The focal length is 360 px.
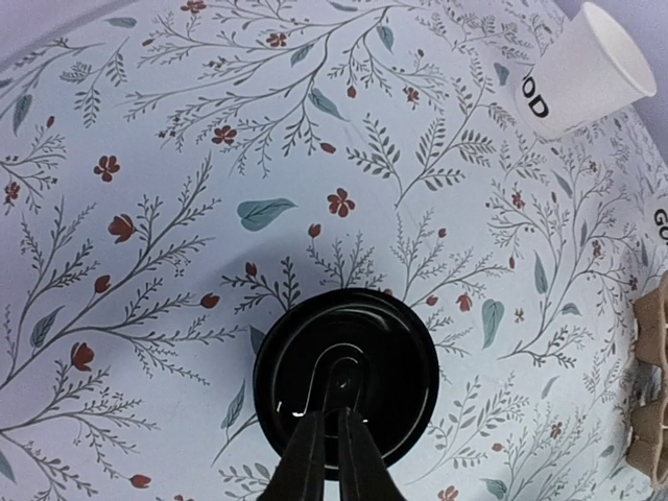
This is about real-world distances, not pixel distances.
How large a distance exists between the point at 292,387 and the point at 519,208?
20.8 cm

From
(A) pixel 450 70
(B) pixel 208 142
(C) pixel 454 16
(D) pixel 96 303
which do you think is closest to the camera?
(D) pixel 96 303

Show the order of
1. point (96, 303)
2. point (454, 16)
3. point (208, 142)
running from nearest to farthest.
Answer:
point (96, 303), point (208, 142), point (454, 16)

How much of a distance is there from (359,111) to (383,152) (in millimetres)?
34

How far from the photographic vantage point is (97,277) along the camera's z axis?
6.47 inches

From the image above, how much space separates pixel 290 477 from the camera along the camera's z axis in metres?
0.06

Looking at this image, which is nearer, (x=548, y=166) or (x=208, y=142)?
(x=208, y=142)

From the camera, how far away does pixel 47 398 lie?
0.461 ft

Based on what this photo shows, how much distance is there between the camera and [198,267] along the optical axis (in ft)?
0.59

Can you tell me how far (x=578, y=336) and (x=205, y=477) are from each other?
0.932 feet

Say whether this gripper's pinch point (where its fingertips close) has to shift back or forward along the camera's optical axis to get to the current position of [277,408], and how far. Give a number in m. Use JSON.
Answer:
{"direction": "forward", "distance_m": 0.039}

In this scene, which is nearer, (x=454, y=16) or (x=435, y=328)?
(x=435, y=328)

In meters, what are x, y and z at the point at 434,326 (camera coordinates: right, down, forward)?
(0.063, 0.049, 0.205)

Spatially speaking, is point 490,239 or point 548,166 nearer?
point 490,239

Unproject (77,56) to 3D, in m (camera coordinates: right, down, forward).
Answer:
(-0.183, -0.136, 0.187)

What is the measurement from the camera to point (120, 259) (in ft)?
0.56

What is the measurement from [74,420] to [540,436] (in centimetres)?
30.5

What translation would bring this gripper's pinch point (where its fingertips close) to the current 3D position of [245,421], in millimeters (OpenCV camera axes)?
(-45, 40, 74)

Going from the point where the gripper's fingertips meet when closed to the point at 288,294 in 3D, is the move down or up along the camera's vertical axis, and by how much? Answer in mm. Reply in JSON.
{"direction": "up", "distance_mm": 25}

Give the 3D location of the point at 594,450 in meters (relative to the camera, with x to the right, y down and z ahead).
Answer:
(0.231, 0.180, 0.216)

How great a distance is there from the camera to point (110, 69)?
19.1 cm

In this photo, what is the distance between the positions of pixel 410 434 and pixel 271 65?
0.24m

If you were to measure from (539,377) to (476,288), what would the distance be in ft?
0.29

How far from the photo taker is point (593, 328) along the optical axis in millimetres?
241

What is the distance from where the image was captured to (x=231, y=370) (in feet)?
0.56

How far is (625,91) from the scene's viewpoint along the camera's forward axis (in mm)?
178

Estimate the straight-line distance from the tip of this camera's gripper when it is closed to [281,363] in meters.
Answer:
0.05
